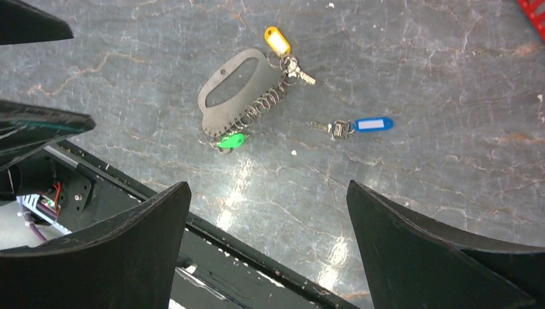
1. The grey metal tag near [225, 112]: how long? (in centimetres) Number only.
12.6
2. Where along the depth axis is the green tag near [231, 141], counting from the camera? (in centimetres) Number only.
39.0
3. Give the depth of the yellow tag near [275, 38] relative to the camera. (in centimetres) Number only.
38.3
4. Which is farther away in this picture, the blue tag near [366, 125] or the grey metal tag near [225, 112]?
grey metal tag
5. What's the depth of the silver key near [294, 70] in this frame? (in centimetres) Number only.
38.0
